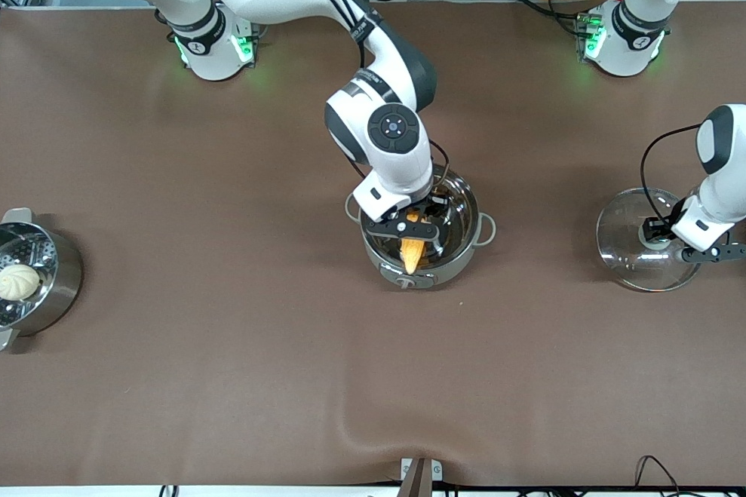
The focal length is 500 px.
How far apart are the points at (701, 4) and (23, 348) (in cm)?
184.2
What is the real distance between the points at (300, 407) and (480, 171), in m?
0.650
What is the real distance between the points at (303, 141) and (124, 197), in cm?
43.7
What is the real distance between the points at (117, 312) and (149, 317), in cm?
7.4
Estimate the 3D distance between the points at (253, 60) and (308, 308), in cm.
68.0
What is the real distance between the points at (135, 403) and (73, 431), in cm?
12.6
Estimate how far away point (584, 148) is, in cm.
119.5
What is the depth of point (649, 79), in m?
1.246
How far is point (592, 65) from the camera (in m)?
1.275
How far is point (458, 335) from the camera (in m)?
1.043
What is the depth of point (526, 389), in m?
1.001
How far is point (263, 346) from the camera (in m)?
1.046
